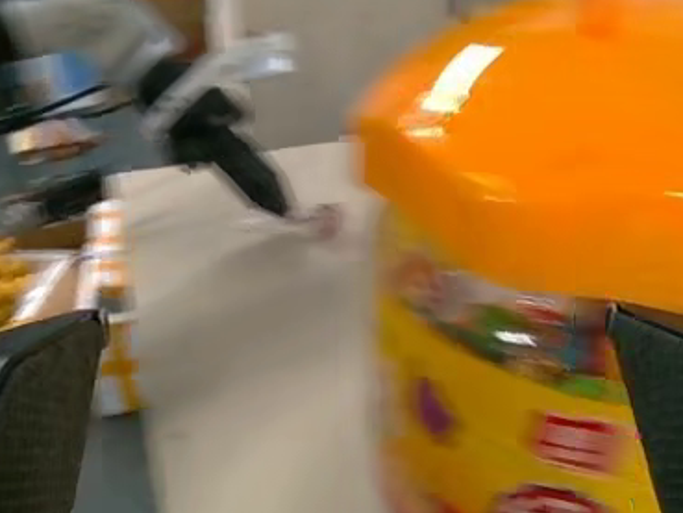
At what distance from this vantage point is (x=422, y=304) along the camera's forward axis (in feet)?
0.583

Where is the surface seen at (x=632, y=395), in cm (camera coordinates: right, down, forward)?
(4.0, 1.9, 10.0)

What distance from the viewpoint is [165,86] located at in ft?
1.611

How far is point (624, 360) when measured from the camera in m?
0.101

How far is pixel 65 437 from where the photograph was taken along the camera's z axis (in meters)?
0.082

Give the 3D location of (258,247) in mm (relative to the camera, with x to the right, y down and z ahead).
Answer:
(-65, -7, 562)

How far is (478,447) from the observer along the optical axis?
0.569ft

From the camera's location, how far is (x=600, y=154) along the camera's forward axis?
0.130m

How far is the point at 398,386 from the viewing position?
0.647 ft

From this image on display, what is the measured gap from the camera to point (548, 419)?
0.507 ft

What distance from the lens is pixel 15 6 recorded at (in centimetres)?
42.6

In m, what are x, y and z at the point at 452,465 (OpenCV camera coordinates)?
(0.028, 0.053, 0.184)
